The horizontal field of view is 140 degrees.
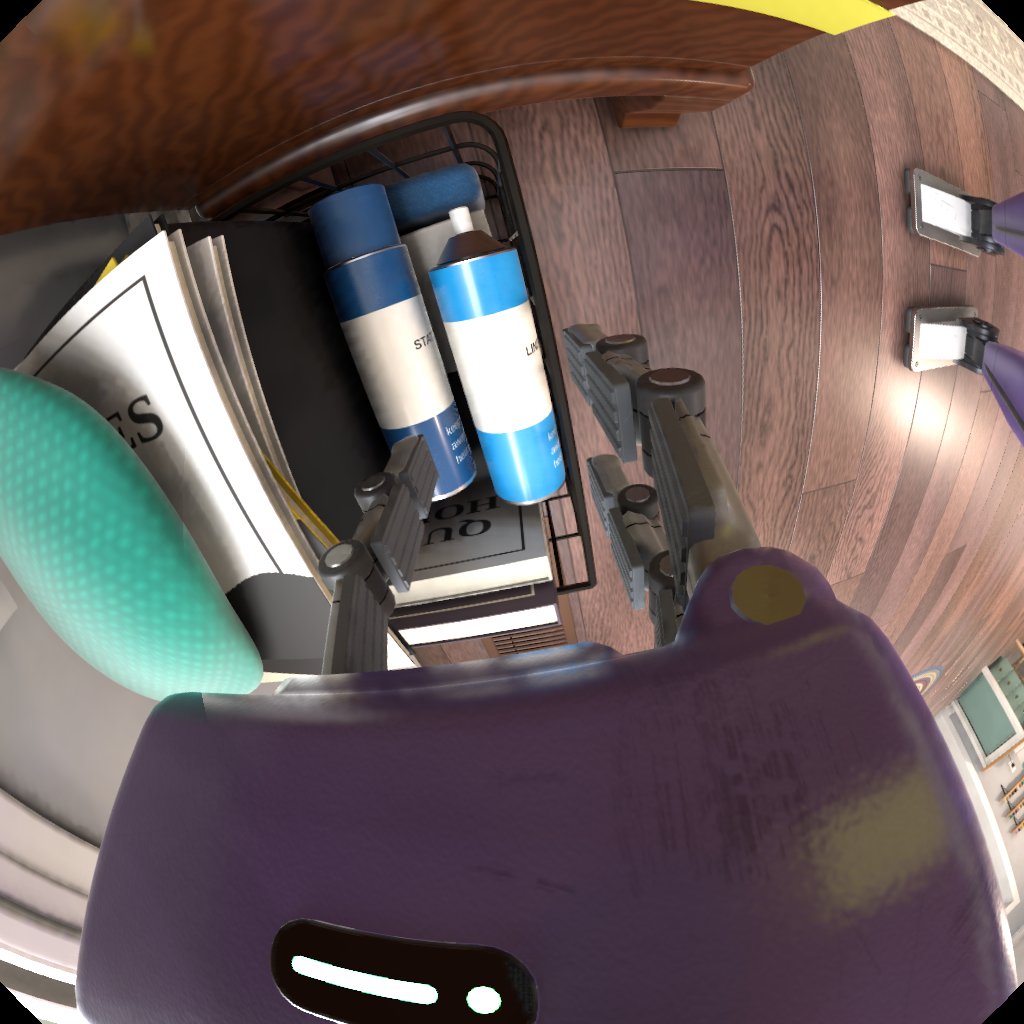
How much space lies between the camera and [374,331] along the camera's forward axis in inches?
8.91

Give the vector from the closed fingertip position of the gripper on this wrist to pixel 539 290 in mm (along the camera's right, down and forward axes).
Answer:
(17, -98, 53)

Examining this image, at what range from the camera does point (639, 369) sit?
0.091m

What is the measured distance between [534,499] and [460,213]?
0.661ft

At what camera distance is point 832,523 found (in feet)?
1.888

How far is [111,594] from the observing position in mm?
88

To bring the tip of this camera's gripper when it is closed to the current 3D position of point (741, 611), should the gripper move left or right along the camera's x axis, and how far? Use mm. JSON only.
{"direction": "right", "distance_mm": 23}

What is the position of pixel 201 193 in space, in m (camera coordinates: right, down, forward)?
(-0.200, -0.206, 0.160)

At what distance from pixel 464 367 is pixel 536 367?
4.6cm

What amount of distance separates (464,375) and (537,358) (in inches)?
1.90

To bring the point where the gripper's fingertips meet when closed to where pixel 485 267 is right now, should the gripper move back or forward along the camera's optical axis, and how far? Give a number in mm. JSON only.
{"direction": "forward", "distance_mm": 62}

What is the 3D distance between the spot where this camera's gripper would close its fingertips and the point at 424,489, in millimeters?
31

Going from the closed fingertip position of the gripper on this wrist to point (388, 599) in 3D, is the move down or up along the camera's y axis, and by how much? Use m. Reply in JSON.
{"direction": "down", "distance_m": 0.042}

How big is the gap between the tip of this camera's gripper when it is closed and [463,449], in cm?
15.6

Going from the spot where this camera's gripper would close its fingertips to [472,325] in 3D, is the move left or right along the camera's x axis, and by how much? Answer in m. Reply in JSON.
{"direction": "left", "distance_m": 0.021}

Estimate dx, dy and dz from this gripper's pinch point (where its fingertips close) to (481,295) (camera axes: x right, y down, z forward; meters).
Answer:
(-0.015, -0.106, 0.071)

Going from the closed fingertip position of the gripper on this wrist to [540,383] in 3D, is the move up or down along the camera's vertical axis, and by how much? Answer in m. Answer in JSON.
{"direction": "up", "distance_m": 0.066}

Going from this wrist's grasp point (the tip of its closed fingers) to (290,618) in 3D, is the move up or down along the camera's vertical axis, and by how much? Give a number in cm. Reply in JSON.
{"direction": "down", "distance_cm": 6.3}

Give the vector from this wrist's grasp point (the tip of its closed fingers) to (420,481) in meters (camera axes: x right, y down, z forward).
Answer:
(-0.030, 0.007, -0.001)

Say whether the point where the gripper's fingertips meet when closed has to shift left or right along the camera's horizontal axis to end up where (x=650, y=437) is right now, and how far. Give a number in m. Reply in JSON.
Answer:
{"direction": "right", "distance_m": 0.031}
